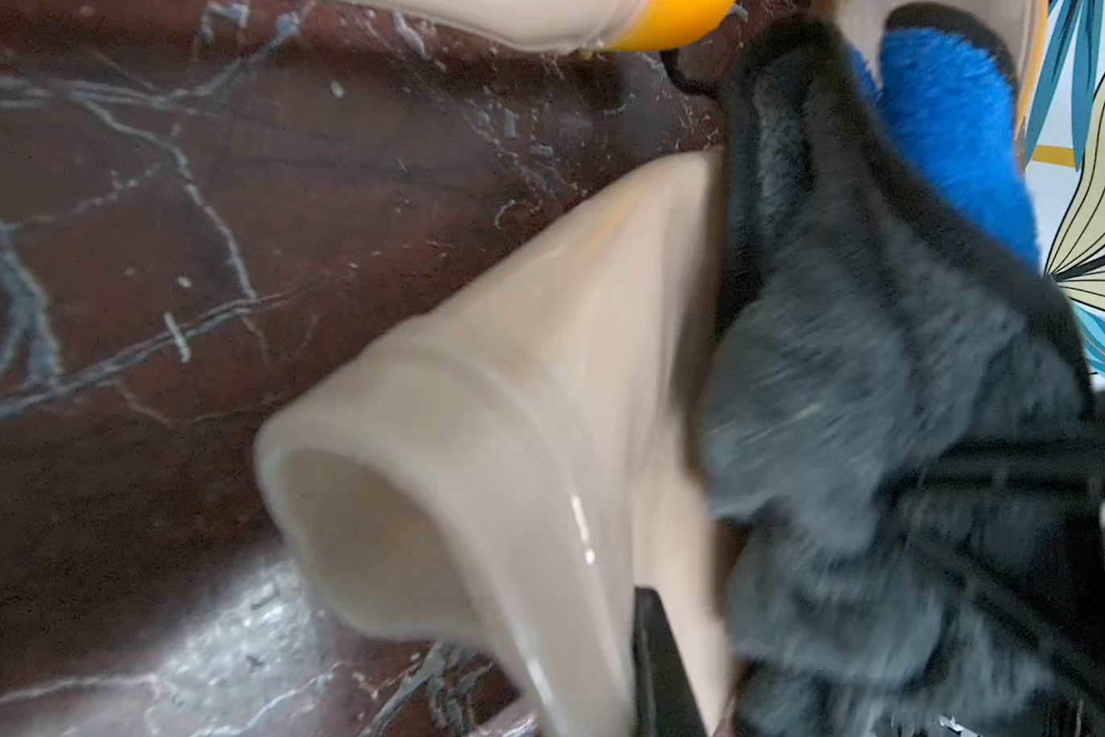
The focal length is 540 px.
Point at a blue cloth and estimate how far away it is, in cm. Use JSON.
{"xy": [945, 104], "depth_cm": 12.0}
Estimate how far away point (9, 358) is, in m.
0.091
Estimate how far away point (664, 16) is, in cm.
13.1
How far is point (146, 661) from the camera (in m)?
0.104
